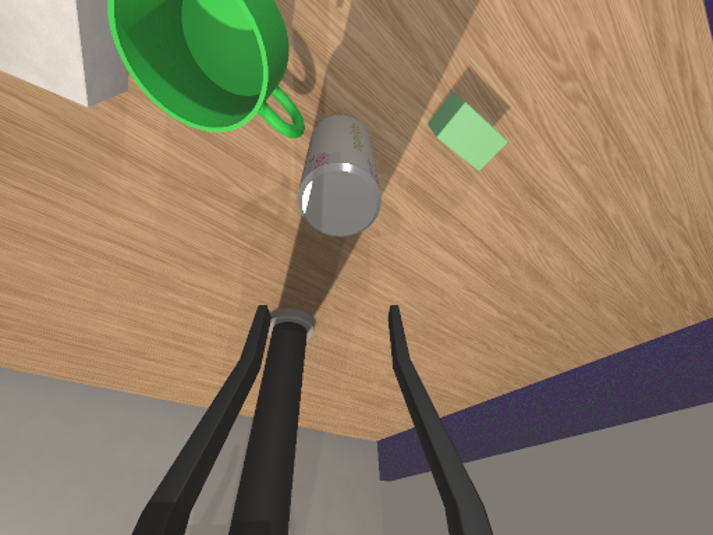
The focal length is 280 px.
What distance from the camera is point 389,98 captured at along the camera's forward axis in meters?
0.274

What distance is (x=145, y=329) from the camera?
1.733ft

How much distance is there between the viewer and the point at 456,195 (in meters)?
0.352

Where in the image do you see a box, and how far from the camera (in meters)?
[465, 131], 0.259 meters

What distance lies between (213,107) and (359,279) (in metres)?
0.297

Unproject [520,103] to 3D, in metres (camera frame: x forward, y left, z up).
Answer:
(0.281, -0.166, 0.166)

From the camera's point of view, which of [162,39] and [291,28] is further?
[291,28]

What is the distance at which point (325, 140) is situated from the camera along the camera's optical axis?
9.22 inches

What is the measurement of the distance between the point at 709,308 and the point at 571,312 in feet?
0.902

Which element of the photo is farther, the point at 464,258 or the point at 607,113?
the point at 464,258

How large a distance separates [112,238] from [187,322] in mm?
198

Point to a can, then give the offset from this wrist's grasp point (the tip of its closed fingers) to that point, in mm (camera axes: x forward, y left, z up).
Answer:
(340, 179), offset (56, -3, 87)

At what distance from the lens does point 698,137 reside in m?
0.311

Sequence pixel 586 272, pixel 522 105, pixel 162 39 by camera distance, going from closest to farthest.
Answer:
pixel 162 39 → pixel 522 105 → pixel 586 272

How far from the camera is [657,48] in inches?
9.98

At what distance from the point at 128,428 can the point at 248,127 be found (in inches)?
31.52

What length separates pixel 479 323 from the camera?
554mm

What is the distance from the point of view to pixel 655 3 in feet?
0.762

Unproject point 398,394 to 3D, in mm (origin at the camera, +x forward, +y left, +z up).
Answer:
(788, -121, -362)

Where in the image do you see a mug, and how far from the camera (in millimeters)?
(208,59), 245 millimeters
